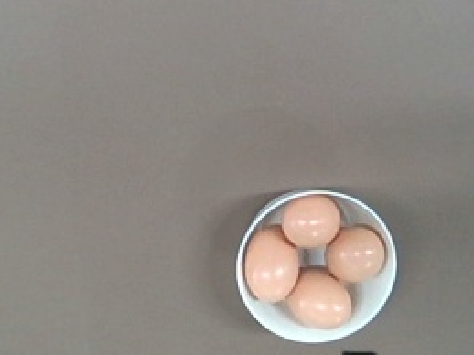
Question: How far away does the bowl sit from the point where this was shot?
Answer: 21 inches

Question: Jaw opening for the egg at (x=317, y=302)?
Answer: 2 inches

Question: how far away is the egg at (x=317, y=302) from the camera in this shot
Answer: 20 inches

